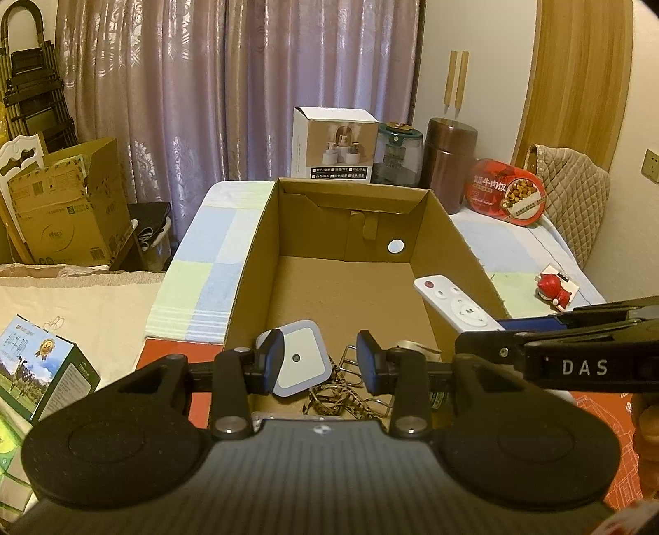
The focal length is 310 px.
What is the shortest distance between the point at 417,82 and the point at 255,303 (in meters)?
1.398

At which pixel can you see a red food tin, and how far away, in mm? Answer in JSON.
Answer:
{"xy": [506, 192], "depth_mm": 606}

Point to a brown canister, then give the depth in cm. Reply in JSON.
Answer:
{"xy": [449, 159], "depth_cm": 56.8}

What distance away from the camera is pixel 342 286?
425mm

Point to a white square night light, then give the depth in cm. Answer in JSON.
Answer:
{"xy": [301, 359], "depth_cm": 28.0}

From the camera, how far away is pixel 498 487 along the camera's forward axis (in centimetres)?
3.7

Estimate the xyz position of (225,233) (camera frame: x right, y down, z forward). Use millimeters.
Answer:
(-165, -49, 510)

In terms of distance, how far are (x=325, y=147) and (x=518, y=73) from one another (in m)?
0.605

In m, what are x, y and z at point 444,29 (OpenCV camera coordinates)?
(0.488, -0.928, 0.893)

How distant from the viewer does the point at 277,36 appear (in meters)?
1.089

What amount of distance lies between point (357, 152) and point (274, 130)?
96.0 cm

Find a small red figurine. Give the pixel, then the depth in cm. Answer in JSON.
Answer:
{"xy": [556, 288], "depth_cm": 39.5}

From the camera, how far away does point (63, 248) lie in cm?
80.6

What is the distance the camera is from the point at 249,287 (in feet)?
0.849

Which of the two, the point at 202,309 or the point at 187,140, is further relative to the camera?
the point at 187,140

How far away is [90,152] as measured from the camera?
770 millimetres

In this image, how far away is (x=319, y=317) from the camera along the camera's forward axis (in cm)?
37.6

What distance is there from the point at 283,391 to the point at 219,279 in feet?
0.682

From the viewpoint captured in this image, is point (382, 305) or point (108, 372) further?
point (108, 372)

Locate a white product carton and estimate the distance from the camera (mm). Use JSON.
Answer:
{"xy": [334, 144], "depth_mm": 515}

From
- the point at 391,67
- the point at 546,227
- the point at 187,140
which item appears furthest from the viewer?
the point at 187,140

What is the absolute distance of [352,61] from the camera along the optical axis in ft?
3.853

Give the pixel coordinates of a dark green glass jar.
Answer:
(398, 153)
